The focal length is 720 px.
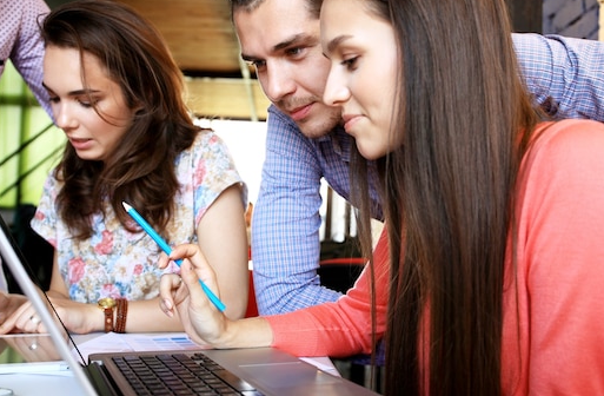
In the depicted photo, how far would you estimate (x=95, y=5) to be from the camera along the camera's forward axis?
1.66 m

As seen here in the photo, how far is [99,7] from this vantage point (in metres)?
1.64

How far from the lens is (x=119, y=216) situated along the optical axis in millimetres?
1562

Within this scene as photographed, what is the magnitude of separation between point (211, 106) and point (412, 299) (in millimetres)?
8386

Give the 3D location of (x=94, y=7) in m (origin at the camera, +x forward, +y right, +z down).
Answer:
(1.64, -0.48, -0.44)

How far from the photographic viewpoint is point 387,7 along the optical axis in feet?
2.99

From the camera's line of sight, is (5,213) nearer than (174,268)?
No

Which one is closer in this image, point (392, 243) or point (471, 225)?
point (471, 225)

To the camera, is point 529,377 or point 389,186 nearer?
point 529,377

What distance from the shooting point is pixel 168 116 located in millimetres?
1671

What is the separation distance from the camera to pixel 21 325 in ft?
3.69

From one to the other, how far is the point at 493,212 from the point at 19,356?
24.1 inches

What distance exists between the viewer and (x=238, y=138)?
950cm

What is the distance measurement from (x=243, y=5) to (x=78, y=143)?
19.2 inches

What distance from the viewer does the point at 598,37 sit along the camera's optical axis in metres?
1.99

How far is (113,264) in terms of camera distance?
1.57m

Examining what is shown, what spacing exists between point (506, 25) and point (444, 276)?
0.32 m

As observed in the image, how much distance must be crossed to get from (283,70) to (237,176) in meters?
0.32

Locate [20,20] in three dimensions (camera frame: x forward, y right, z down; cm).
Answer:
(186, -74, -46)

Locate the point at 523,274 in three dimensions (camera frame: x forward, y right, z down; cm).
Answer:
(80, 25, 8)

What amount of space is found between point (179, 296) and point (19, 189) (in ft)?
17.8

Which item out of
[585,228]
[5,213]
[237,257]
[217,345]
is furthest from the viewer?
[5,213]

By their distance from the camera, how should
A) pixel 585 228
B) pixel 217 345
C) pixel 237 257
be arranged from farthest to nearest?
pixel 237 257
pixel 217 345
pixel 585 228
